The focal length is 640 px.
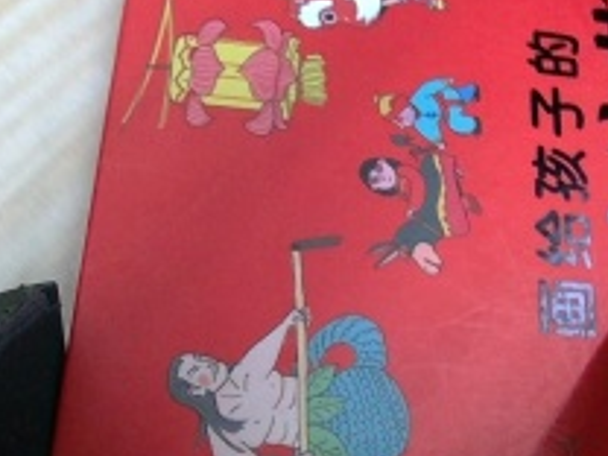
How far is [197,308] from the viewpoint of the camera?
0.085 m

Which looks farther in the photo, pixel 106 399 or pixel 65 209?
pixel 65 209

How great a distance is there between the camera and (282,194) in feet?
0.298

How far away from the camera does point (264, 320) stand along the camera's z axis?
8.5cm

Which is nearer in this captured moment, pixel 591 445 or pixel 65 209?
pixel 591 445

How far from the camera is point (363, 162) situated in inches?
3.66

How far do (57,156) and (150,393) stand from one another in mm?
49

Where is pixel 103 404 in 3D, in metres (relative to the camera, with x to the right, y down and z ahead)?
(-0.026, 0.023, 0.081)

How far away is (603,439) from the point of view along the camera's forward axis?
0.083m

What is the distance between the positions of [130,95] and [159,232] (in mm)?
22

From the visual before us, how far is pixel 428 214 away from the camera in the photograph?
9.1 cm

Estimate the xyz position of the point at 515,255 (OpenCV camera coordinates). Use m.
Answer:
(0.030, 0.004, 0.090)

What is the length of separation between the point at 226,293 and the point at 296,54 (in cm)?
3.9

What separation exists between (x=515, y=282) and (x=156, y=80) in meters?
0.060

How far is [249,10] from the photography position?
10.0 cm

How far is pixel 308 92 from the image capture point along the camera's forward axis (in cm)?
9.6

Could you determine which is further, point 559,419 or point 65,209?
point 65,209

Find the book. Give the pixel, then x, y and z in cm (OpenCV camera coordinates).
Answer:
(404, 276), at (1.4, 0.7, 8.8)
